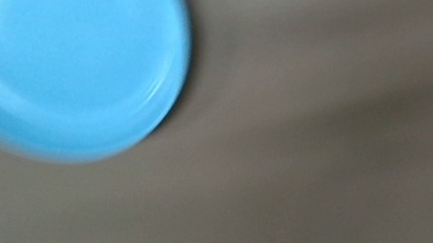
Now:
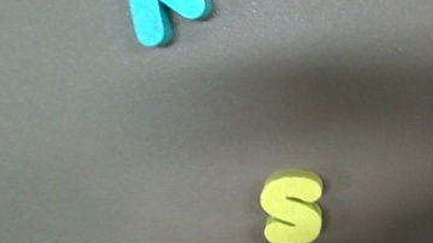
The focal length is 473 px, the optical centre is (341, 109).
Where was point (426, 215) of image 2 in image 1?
out of view
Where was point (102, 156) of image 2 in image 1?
out of view
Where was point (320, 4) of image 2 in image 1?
out of view
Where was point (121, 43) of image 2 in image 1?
out of view
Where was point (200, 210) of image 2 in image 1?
out of view
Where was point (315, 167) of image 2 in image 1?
out of view
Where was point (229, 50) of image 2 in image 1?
out of view
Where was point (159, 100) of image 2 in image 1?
out of view
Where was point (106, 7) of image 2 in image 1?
out of view
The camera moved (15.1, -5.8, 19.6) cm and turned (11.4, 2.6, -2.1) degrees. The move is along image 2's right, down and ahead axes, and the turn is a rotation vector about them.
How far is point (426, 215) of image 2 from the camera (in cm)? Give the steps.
Match in image 1: out of view, so can't triangulate
Depth ≈ 16.4 cm
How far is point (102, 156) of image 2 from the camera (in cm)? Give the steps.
Match in image 1: out of view, so can't triangulate
Depth ≈ 15.6 cm
